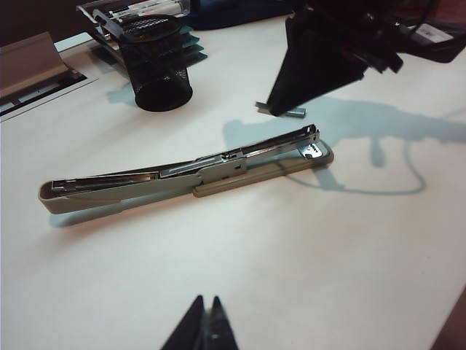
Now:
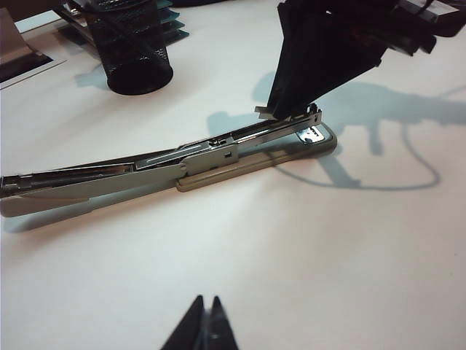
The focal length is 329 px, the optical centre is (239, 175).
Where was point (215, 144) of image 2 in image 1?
[227, 157]
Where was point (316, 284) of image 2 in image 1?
[307, 277]
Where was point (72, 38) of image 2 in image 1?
[103, 58]
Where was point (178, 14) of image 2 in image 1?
[198, 39]
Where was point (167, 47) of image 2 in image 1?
[188, 68]
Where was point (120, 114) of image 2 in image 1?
[146, 128]
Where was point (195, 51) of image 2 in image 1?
[212, 72]
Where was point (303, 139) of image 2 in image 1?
[304, 155]
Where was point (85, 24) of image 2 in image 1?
[117, 48]
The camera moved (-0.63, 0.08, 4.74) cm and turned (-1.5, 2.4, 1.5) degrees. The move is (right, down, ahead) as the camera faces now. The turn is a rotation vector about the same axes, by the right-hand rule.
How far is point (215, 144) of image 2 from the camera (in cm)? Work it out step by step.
Match in image 1: (227, 157)
Lens distortion: small
Corrected for the turn = (227, 157) rotated by (1.5, -2.4, -1.5) degrees = (213, 149)
Disparity in y = 149 - 144 = 5 px, too small to triangulate
Depth by eye ~ 28.8 cm
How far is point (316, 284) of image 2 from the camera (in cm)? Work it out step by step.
Match in image 1: (307, 277)
Lens distortion: small
Corrected for the turn = (307, 277) rotated by (1.5, -2.4, -1.5) degrees = (295, 265)
Disparity in x = 295 - 316 = -21 px
Pixels from centre = 295 - 239 = 56 px
Depth = (focal length * move right - pixels from centre * move ahead) / disparity = (329 * (-0.63) - 56 * 4.74) / (-21) = (-207.27 - 265.44) / (-21) = -472.71 / (-21) = 22.5 cm
